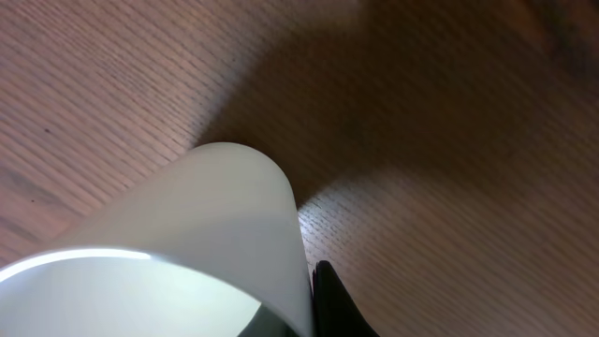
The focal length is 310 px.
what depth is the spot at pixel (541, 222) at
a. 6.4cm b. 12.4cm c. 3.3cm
b.

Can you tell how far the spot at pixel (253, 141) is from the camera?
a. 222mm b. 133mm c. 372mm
b.

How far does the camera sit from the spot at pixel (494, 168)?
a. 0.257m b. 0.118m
b.

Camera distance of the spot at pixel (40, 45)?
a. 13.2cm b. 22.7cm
a.

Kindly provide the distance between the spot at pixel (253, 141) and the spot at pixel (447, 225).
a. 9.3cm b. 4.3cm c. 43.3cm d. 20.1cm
a.

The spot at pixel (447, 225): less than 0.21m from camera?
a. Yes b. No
a.

